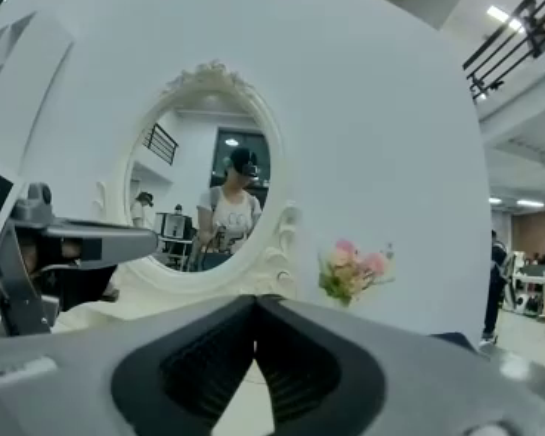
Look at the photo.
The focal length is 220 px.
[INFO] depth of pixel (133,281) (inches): 22.6
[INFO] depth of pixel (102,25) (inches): 25.9
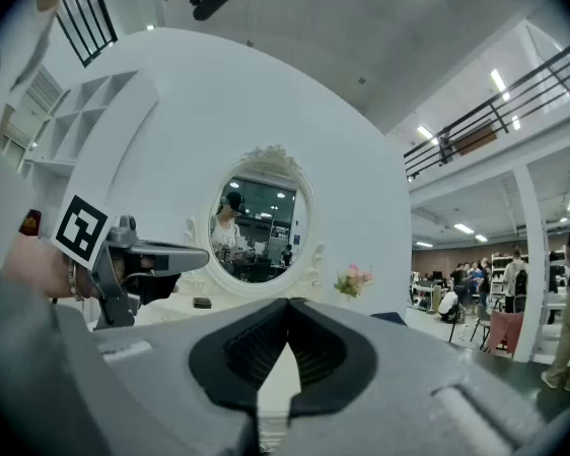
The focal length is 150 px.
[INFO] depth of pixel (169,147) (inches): 24.9
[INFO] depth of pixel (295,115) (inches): 32.2
